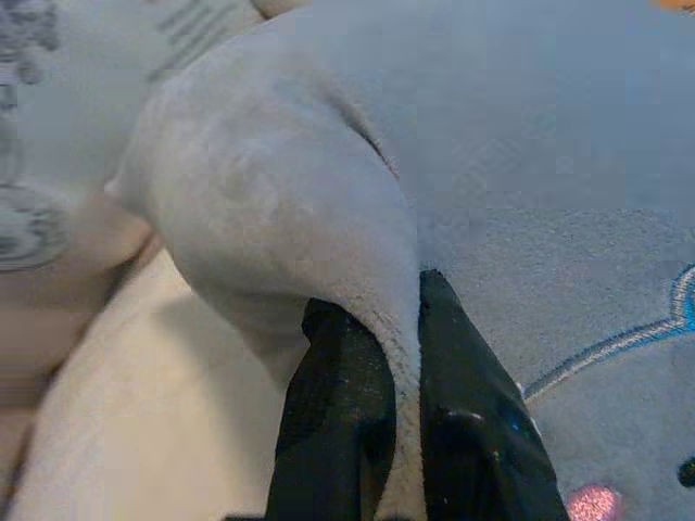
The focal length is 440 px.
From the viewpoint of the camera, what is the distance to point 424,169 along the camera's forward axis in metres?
0.107

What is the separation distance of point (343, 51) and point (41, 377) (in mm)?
346

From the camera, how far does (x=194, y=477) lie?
0.745ft

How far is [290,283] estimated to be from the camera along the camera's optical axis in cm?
7.9

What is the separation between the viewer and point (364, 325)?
0.221ft

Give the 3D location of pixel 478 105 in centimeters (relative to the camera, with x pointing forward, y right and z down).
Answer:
(11.5, 3.3, -4.1)

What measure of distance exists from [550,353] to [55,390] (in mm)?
367

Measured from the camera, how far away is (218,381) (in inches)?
10.06

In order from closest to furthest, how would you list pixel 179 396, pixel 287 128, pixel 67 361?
pixel 287 128 → pixel 179 396 → pixel 67 361

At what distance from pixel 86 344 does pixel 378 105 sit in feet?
1.130

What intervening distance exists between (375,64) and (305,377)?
0.092 metres

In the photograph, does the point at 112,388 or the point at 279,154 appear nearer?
the point at 279,154

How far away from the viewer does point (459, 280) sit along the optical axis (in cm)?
10.0

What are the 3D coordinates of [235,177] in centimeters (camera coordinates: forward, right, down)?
(10.1, -2.6, -2.0)

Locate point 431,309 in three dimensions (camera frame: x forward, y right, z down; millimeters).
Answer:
(70, 13, 7)

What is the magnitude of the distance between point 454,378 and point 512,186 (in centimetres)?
6.2

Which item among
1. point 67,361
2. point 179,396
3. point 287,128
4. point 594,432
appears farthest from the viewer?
point 67,361

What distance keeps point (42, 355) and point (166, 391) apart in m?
0.148

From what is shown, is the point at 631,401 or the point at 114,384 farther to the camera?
the point at 114,384

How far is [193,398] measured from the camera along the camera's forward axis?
9.93 inches

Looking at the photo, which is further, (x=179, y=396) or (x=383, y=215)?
(x=179, y=396)

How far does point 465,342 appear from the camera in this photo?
0.216ft

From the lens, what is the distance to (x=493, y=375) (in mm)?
63
